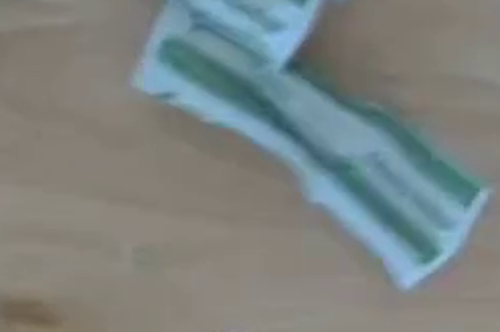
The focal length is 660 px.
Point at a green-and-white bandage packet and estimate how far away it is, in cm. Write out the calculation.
Position in the image: (389, 185)
Opposite edges: (159, 20), (459, 248)
Size in pixels = √((459 − 159)² + (248 − 20)²) = 377 px
Actual size ≈ 8.8 cm
Depth = focal length × actual size / size in pixels = 660 × 8.8 / 377 = 15.4 cm
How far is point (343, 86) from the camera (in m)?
0.153
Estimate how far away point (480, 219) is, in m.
0.170
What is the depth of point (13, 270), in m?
0.179
